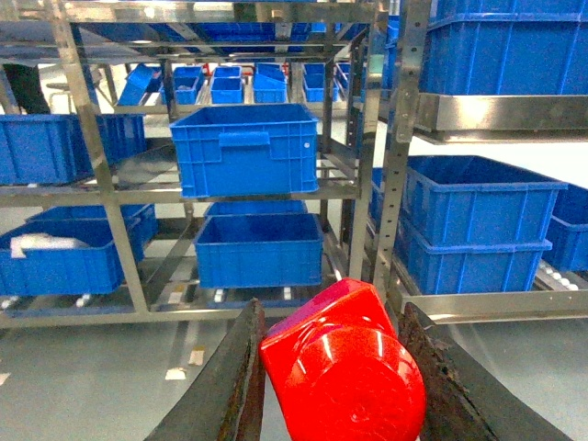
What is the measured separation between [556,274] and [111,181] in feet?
4.466

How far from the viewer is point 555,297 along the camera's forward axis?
3.586ft

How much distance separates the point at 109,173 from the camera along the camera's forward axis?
91.4 centimetres

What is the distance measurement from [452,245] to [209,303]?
2.485 feet

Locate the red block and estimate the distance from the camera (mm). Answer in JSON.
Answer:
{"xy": [340, 368], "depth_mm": 71}

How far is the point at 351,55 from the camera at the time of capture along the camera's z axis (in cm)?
137.5

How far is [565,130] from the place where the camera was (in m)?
0.823

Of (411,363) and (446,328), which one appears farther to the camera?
(446,328)

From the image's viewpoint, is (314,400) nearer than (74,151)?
Yes

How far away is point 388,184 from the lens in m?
1.005

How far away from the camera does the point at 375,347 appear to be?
7.3 cm

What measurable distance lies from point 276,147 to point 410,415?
77.7 cm

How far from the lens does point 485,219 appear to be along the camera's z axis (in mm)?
990

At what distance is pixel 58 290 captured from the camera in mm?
1217

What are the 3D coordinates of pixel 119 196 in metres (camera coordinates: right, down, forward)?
(-0.459, -0.087, 0.944)

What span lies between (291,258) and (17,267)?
2.859 feet

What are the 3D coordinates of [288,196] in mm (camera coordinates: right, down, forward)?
(-27, -80, 882)

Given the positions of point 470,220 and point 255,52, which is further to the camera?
point 255,52
